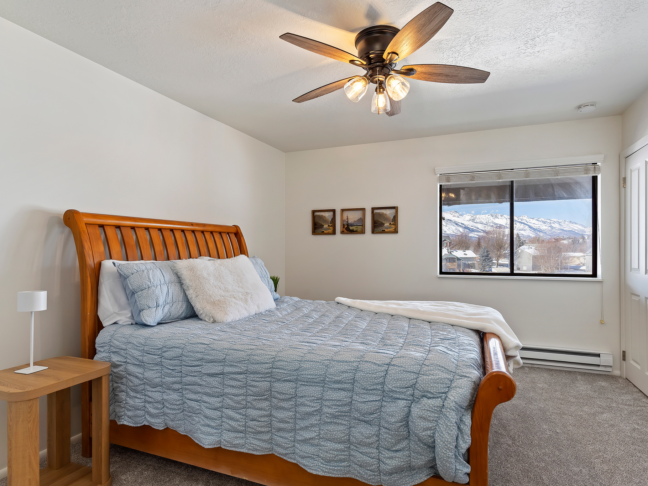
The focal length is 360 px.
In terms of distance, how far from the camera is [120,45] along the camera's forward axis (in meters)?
2.33

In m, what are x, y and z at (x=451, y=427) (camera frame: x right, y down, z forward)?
(0.47, 0.67, 1.30)

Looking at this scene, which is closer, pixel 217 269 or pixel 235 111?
pixel 217 269

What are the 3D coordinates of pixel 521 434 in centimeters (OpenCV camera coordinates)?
(127, 123, 227)

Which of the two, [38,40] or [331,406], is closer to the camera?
[331,406]

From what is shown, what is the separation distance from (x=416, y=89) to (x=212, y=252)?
7.29 feet

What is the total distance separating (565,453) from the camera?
6.66 ft

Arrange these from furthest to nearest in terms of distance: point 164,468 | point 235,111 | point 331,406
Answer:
point 235,111 → point 164,468 → point 331,406

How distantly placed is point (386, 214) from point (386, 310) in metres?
1.94

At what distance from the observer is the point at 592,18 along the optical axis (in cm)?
192

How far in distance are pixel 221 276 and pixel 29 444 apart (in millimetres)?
1318

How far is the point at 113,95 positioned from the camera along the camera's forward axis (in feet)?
8.77

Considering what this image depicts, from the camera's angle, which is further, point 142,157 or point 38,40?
point 142,157

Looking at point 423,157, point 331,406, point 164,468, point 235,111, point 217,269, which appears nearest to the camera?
point 331,406

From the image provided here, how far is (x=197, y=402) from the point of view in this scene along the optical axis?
179cm

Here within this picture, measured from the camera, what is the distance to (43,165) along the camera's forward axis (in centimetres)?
226

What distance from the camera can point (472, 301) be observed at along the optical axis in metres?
3.92

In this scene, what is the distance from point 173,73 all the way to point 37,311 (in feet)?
5.93

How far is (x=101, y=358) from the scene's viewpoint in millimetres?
2094

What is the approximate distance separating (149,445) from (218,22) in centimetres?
236

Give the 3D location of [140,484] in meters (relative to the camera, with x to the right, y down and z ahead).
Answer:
(-0.93, 1.22, 1.87)

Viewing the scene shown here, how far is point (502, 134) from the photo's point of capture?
3.81 m

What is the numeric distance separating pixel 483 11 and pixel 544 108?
179cm
